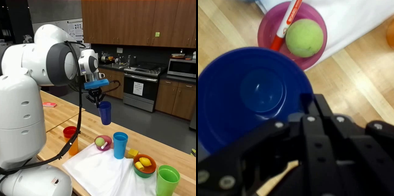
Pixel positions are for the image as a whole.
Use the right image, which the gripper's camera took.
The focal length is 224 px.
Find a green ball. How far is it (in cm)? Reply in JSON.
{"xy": [304, 38], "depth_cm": 36.4}
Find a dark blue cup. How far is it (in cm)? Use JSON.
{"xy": [221, 98], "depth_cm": 20.2}
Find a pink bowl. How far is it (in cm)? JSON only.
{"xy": [266, 35], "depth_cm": 40.6}
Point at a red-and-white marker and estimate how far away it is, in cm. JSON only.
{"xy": [291, 13], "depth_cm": 37.4}
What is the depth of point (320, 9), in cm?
41.5
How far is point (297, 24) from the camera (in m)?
0.373
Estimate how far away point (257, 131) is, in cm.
11.2
